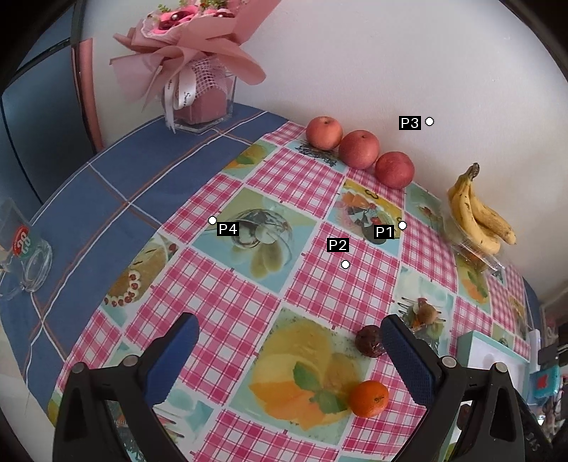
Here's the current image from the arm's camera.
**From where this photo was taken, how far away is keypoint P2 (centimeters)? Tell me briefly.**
Roughly 25.8 centimeters from the viewpoint.

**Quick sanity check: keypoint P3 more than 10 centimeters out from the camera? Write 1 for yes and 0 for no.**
1

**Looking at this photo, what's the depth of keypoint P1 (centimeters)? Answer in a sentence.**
It's about 31.5 centimeters away.

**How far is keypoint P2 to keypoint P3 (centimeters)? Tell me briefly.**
Around 35.2 centimeters.

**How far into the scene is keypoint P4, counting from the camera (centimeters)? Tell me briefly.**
Roughly 25.4 centimeters from the viewpoint.

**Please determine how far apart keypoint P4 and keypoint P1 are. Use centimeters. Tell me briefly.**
Approximately 28.3 centimeters.

